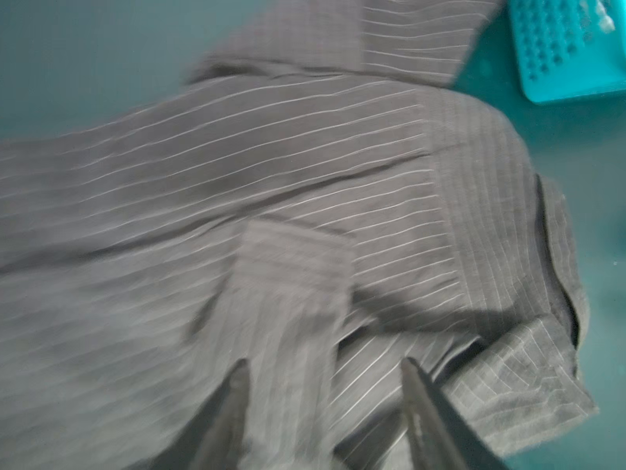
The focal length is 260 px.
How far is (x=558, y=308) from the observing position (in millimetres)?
252

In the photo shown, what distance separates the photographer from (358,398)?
206 mm

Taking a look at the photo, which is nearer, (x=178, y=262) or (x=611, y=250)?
(x=178, y=262)

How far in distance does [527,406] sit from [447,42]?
31.8 centimetres

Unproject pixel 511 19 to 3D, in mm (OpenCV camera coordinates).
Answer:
(196, -198, 245)

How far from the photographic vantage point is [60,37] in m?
0.202

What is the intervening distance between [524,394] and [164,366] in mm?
297

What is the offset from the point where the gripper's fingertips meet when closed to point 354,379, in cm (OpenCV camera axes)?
(3.0, 5.9, 11.6)

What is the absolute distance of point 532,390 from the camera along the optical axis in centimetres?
22.2

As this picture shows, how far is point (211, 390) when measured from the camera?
0.206 m

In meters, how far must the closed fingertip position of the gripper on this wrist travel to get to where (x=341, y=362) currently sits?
0.133

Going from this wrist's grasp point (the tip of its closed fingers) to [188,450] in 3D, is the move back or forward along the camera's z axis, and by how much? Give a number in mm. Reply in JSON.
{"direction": "back", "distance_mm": 32}

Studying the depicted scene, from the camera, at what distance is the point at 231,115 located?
0.710 feet

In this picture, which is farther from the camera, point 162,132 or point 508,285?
point 508,285

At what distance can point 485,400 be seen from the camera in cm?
21.7

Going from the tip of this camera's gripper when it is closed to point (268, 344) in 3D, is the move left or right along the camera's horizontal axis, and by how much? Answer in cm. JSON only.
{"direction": "left", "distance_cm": 3.9}

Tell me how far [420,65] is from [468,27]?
2.57 inches

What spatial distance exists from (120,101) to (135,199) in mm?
71

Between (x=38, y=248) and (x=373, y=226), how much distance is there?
252 millimetres

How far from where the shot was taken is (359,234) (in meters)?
0.227

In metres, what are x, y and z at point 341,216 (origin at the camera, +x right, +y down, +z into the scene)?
(0.025, -0.015, 0.225)

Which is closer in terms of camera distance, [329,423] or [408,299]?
[329,423]

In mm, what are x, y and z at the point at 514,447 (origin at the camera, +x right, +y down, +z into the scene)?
(172, 169, 218)

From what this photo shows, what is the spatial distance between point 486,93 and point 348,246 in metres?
0.199

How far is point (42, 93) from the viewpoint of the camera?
20.0cm
